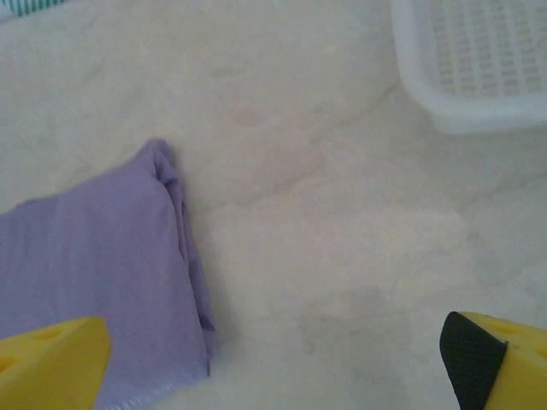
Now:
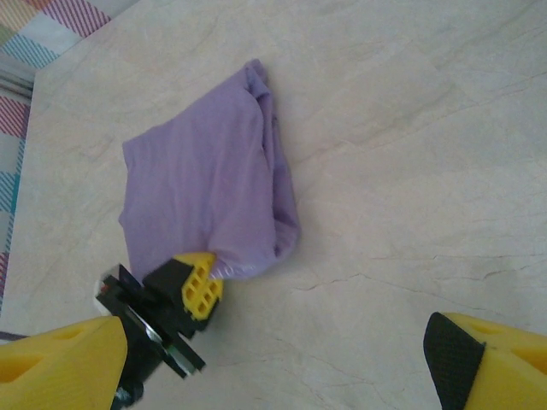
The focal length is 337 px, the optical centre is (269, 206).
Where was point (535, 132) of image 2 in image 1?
[385, 207]
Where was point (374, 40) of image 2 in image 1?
[259, 109]
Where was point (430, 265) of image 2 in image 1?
[305, 324]
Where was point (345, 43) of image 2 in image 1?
[233, 107]
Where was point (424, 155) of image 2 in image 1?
[300, 220]
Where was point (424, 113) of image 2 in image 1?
[301, 181]
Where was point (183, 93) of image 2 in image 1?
[59, 132]
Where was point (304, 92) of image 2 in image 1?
[193, 149]
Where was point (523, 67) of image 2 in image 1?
[375, 152]
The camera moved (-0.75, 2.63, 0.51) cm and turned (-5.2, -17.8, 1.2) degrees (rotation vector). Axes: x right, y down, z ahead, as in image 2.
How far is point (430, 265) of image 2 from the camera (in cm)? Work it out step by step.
Match in image 1: (305, 324)
Lens distortion: small
Without the rotation = (305, 324) rotated by (5.2, 17.8, -1.2) degrees = (418, 297)
Disparity in y = 297 - 265 = 32 px
Pixels from centre = 297 - 206 = 91 px
Depth = (focal length * move down - pixels from centre * move ahead) / disparity = (337 * 2.63 - 91 * 0.51) / 32 = (886.31 - 46.41) / 32 = 839.9 / 32 = 26.2 cm
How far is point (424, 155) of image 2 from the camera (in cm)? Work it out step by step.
Match in image 1: (300, 220)
Lens distortion: small
Without the rotation = (300, 220) rotated by (5.2, 17.8, -1.2) degrees = (413, 187)
Disparity in y = 187 - 155 = 32 px
Pixels from centre = 187 - 206 = -19 px
Depth = (focal length * move down - pixels from centre * move ahead) / disparity = (337 * 2.63 - (-19) * 0.51) / 32 = (886.31 - (-9.69)) / 32 = 896 / 32 = 28.0 cm
